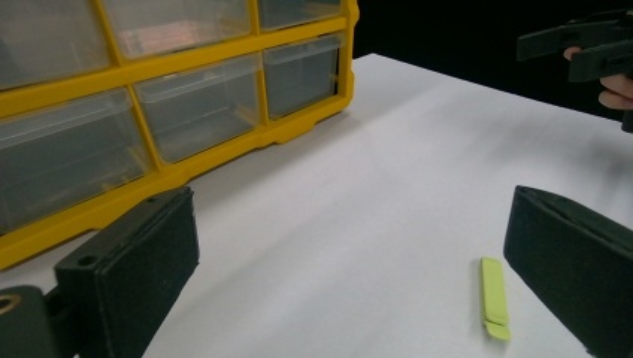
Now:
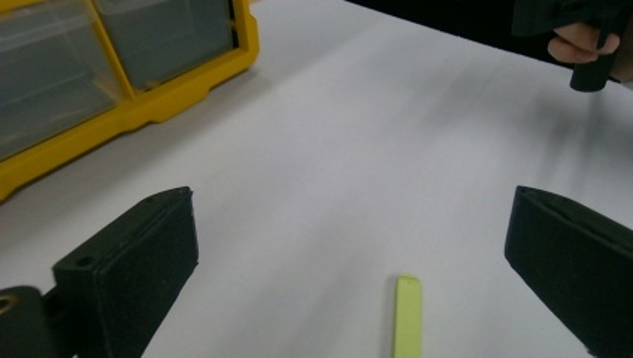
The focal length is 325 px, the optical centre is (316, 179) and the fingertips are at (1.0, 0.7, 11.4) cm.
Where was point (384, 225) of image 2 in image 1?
[464, 225]
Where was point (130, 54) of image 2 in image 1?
[270, 92]
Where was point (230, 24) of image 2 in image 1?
[334, 77]
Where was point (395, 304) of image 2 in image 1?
[481, 277]
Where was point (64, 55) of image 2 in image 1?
[219, 95]
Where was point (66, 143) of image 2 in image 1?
[221, 152]
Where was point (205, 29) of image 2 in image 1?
[313, 80]
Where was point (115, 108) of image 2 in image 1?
[254, 130]
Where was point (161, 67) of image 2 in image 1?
[280, 106]
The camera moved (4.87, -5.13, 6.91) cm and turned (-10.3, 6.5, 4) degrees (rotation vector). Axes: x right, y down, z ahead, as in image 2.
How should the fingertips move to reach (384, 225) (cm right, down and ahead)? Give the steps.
Match in image 1: (464, 225)
Lens distortion: small
Without the rotation = (464, 225) rotated by (10.3, -6.5, -4) degrees = (421, 157)
Parallax in y = 157 - 225 = -68 px
Pixels from centre = 157 - 179 = -22 px
Depth = (focal length * move down - pixels from centre * move ahead) / parallax = (325 * (-5.13) - (-22) * 6.91) / (-68) = (-1667.25 - (-152.02)) / (-68) = -1515.23 / (-68) = 22.3 cm
Right of the camera = (x - centre x) * depth / focal length = (384 - 316) * 22.3 / 325 = 4.7 cm
Down from the camera = (y - centre y) * depth / focal length = (225 - 179) * 22.3 / 325 = 3.2 cm
From the fingertips = (right, down, depth) - fingertips = (4.7, 3.2, 22.3) - (1.0, 0.7, 11.4) = (3.7, 2.5, 10.9) cm
Between the fingers? no
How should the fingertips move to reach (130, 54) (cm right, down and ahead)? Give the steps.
Match in image 1: (270, 92)
Lens distortion: small
Without the rotation = (270, 92) rotated by (10.3, -6.5, -4) degrees = (218, 28)
Parallax in x = 218 - 130 = 88 px
Pixels from centre = 218 - 316 = -98 px
Depth = (focal length * move right - pixels from centre * move ahead) / parallax = (325 * 4.87 - (-98) * 6.91) / 88 = (1582.75 - (-677.18)) / 88 = 2259.93 / 88 = 25.7 cm
Right of the camera: about -14.9 cm
Down from the camera: about -10.0 cm
From the fingertips = (right, down, depth) - fingertips = (-14.9, -10.0, 25.7) - (1.0, 0.7, 11.4) = (-15.9, -10.7, 14.3) cm
Between the fingers? no
